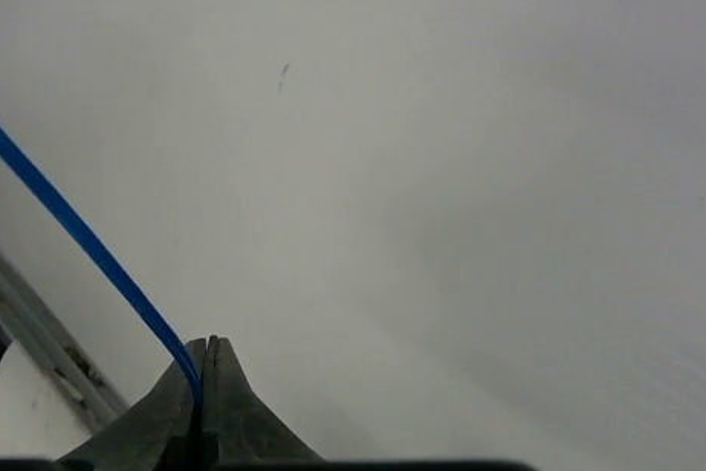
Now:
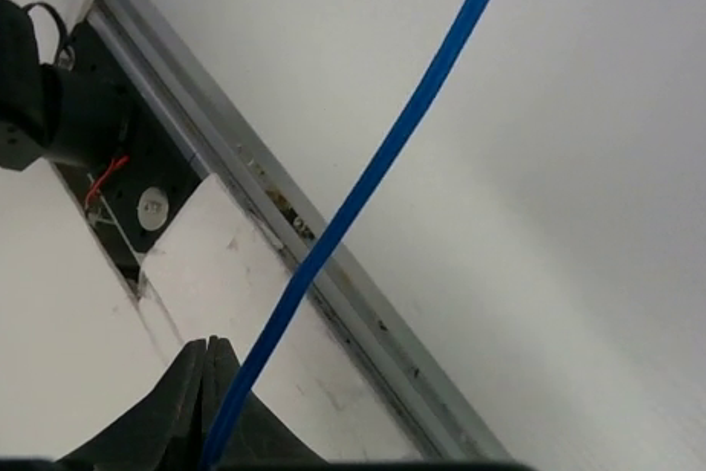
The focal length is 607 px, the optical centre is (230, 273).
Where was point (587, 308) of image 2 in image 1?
[287, 402]
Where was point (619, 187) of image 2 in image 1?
[287, 290]
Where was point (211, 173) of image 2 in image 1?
[13, 340]
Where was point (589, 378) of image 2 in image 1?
hidden
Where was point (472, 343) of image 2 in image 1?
hidden
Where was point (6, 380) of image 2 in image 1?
out of view
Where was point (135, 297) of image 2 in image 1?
out of view
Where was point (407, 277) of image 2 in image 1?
hidden
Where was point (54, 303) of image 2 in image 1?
out of view
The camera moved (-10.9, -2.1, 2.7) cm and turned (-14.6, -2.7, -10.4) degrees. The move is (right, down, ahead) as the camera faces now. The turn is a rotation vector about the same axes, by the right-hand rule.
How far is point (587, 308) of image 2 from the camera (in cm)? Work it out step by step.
Same point in image 1: (287, 402)
Lens distortion: small
Without the rotation = (287, 402) rotated by (14.6, 2.7, 10.4) degrees = (304, 257)
Shift in x = 304 - 587 = -283 px
Pixels from centre = 304 - 230 = 74 px
Depth = (focal length · move right - pixels from centre · move ahead) / shift = (607 · (-10.9) - 74 · 2.7) / (-283) = (-6616.3 - 199.8) / (-283) = -6816.1 / (-283) = 24.1 cm
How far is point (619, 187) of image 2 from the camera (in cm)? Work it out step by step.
Same point in image 1: (287, 290)
Lens distortion: small
Without the rotation = (287, 290) rotated by (14.6, 2.7, 10.4) degrees = (328, 147)
Shift in x = 328 - 619 = -291 px
Pixels from centre = 328 - 230 = 98 px
Depth = (focal length · move right - pixels from centre · move ahead) / shift = (607 · (-10.9) - 98 · 2.7) / (-291) = (-6616.3 - 264.6) / (-291) = -6880.9 / (-291) = 23.6 cm
